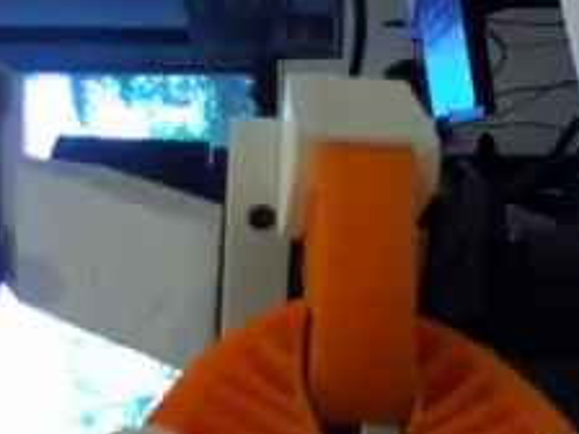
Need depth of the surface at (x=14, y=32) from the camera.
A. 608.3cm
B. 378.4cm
B
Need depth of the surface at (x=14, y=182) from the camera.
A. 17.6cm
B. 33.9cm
B
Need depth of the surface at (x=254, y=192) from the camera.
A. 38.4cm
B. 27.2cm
B
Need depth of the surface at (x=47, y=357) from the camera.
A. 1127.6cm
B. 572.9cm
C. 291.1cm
C
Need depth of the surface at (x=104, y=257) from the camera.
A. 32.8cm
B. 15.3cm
A
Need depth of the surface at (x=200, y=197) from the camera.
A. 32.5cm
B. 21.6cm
A
